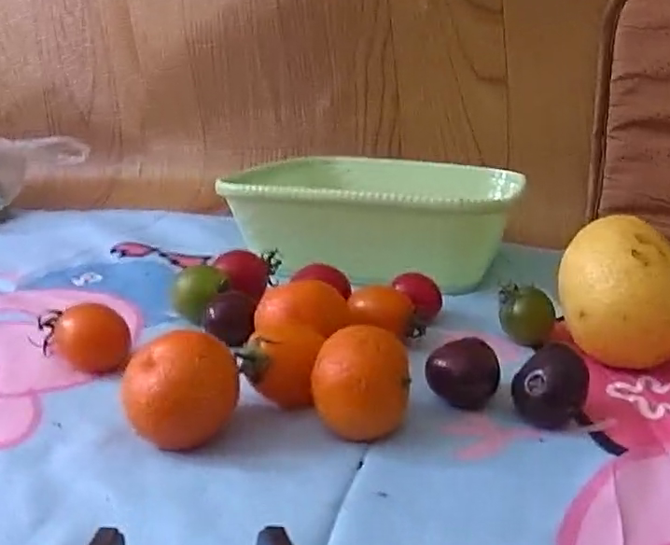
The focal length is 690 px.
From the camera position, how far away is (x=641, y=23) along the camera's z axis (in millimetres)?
464

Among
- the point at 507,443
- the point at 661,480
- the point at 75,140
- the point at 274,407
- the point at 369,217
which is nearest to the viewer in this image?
the point at 661,480

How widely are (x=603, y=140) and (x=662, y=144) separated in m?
0.047

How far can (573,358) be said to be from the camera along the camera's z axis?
0.775ft

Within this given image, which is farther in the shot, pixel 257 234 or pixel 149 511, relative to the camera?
pixel 257 234

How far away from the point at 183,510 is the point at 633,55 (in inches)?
17.94

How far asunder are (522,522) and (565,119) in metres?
0.403

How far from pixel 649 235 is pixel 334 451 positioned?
16.5 cm

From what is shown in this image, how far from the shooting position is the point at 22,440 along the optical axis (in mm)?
224

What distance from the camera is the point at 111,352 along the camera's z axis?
0.275 meters

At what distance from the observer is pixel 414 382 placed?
10.65 inches

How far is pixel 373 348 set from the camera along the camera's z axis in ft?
0.734

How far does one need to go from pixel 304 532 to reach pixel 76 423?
0.341ft

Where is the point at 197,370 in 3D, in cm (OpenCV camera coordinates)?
(-4.4, 3.1, 21.8)

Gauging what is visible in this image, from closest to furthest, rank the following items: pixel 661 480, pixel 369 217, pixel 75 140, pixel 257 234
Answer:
pixel 661 480 → pixel 369 217 → pixel 257 234 → pixel 75 140

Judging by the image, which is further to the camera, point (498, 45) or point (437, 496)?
point (498, 45)

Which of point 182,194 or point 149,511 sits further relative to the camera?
point 182,194

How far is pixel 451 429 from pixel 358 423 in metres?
0.037

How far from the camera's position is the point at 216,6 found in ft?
1.839

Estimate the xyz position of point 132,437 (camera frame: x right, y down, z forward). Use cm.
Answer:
(-7.0, 5.7, 23.0)

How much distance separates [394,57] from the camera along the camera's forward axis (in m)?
0.542

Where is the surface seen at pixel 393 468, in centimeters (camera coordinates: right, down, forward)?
(2.0, 6.1, 21.5)

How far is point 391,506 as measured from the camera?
0.643 ft
